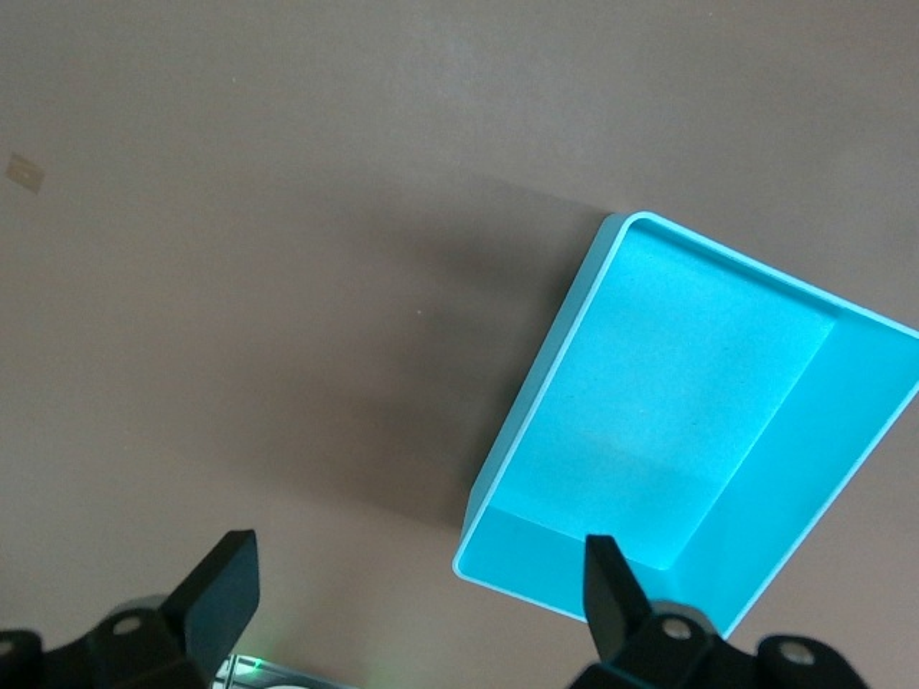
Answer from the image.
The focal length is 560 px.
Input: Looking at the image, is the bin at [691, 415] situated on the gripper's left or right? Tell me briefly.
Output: Should be right.
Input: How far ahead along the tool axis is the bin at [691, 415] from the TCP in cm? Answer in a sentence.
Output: I'd say 34 centimeters.
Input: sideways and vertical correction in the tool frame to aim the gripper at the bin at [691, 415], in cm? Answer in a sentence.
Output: Move 22 centimeters right and 4 centimeters down.
